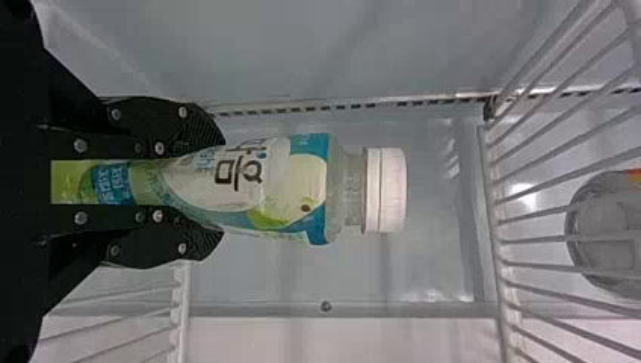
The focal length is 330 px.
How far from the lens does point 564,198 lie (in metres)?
0.296

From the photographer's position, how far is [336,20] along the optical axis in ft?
0.646

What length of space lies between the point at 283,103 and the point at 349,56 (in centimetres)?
8.8

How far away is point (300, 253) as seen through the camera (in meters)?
0.321

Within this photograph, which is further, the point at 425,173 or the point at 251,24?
the point at 425,173

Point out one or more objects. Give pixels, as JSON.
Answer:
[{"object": "bottle", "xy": [303, 188]}]

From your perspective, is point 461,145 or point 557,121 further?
point 461,145

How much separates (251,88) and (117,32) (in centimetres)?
10.0

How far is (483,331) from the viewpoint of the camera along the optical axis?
0.894 ft

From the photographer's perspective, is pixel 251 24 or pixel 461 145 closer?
pixel 251 24

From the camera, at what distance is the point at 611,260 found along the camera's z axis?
0.516ft

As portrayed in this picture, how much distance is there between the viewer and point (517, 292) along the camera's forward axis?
0.868ft

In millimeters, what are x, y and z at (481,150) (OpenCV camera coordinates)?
(146, -28, 307)

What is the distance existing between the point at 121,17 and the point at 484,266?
0.338m

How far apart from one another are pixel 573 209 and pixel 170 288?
293mm

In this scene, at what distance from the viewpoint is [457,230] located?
31.1 cm

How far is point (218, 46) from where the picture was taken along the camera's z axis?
0.719ft

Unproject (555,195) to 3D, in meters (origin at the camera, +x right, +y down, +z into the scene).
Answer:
(0.209, 0.014, 0.295)
